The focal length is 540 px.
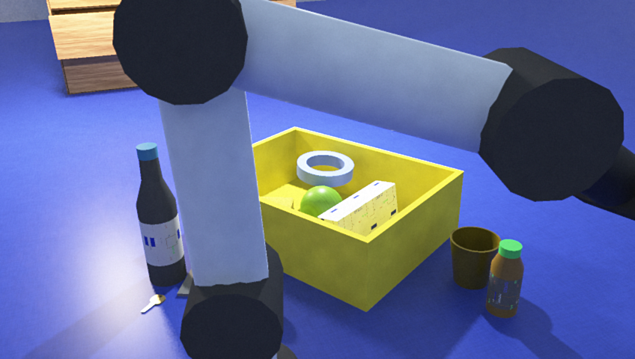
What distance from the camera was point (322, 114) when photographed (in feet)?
5.37

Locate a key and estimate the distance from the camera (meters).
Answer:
(154, 301), 0.825 meters

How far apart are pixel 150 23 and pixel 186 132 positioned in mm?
100

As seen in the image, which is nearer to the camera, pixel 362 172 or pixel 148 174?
pixel 148 174

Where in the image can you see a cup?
[472, 262]

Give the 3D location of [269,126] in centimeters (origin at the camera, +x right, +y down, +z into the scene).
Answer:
(-14.0, -15.5, 155.5)

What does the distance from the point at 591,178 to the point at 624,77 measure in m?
1.79

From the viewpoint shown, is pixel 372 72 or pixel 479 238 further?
pixel 479 238

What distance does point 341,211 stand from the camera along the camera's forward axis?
896 mm

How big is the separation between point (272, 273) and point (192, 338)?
10.7cm

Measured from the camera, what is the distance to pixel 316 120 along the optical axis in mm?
1588

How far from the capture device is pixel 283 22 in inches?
17.19

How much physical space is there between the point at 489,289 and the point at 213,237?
0.45 meters

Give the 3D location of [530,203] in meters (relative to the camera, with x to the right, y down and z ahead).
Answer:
(0.433, 0.048, 1.094)

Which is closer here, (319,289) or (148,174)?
(148,174)

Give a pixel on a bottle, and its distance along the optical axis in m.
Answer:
[505, 280], 0.750 m

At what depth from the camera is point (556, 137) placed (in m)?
0.42

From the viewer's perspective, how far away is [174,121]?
47.4 centimetres

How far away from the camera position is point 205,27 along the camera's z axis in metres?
0.42

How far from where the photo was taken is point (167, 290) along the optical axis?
33.63 inches
